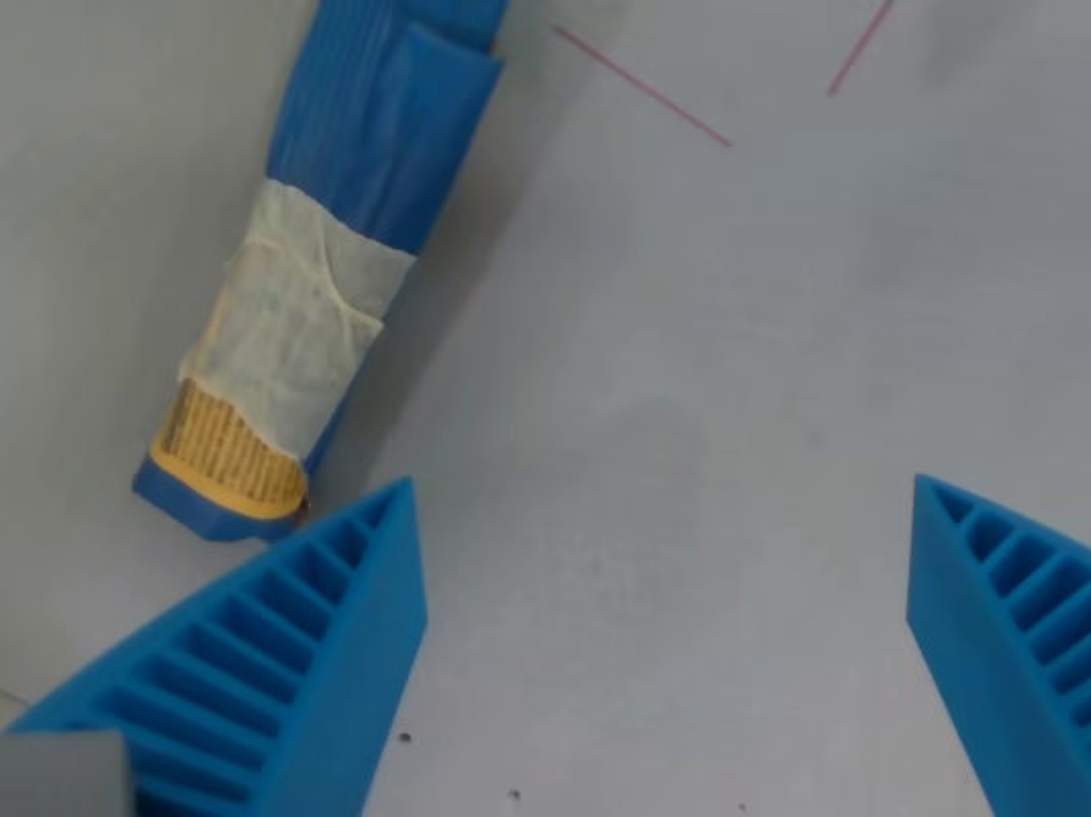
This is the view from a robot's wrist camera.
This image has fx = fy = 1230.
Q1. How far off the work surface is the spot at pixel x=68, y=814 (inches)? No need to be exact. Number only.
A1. 9

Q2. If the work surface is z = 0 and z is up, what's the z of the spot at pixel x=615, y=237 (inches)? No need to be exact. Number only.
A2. 0

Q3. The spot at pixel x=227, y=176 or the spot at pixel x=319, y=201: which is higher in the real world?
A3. spot at pixel x=319, y=201

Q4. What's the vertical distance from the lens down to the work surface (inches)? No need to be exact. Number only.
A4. 11

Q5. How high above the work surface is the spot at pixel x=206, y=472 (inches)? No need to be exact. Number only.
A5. 1

